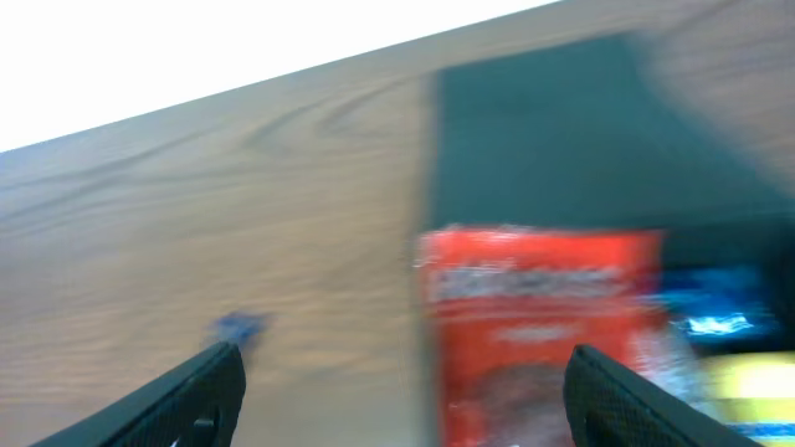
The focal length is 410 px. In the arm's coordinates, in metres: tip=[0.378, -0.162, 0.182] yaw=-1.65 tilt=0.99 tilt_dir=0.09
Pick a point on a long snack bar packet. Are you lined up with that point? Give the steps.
Long snack bar packet: pixel (534, 292)
Where the gripper would land if lowered straight down: (457, 411)
Offset right in the image ≈ 0.043 m
Offset up in the image ≈ 0.055 m
Image right, in the arm's axes = (cos(yaw), sin(yaw)) = (cos(-1.65), sin(-1.65)) = (-0.079, -0.997)
Image up, in the arm's axes = (-sin(yaw), cos(yaw)) = (0.997, -0.079)
Move = offset right × image right + offset up × image up = 0.043 × (-0.079, -0.997) + 0.055 × (0.997, -0.079) = (0.051, -0.047) m
New position = tip + move = (0.378, -0.162) + (0.051, -0.047) = (0.429, -0.209) m
Distance to move = √(0.051² + (-0.047)²) = 0.069 m
Lined up (within 0.02 m)? 0.069 ≥ 0.02, so no
